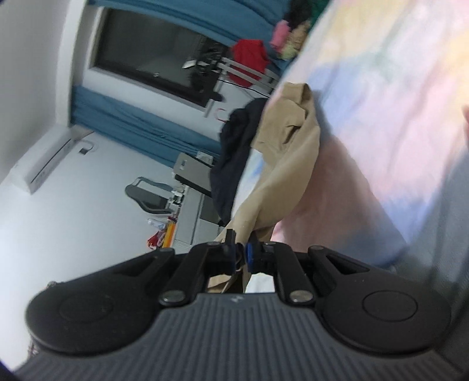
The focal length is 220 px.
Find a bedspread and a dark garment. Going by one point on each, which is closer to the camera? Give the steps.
Bedspread: pixel (381, 88), depth ≈ 32.1 cm
Dark garment: pixel (232, 155), depth ≈ 90.1 cm
Comparison: 32.1 < 90.1
Answer: bedspread
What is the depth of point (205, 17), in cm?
137.3
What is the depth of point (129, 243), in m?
1.647
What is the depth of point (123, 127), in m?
2.180
